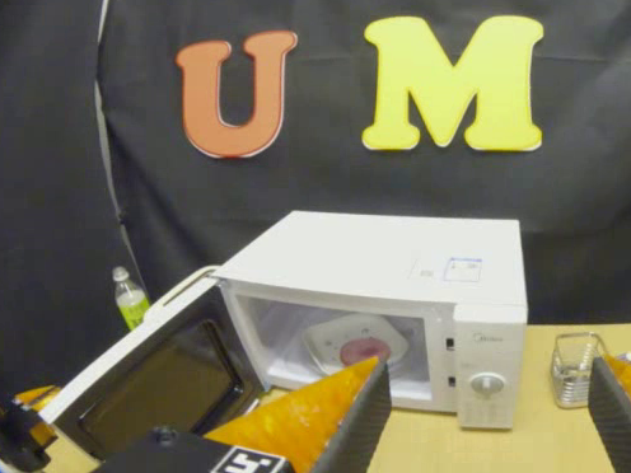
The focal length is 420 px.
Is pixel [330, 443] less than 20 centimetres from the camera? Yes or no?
Yes.
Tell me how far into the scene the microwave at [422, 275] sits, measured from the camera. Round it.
Approx. 48 centimetres.
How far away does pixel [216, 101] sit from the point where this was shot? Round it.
Approx. 82 centimetres.
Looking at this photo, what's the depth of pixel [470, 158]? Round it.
Approx. 71 centimetres.
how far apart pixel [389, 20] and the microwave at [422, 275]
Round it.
Approx. 55 centimetres.
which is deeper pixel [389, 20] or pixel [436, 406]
Pixel [389, 20].
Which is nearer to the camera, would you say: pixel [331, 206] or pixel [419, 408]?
Pixel [419, 408].
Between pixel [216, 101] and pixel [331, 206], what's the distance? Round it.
Approx. 36 centimetres.
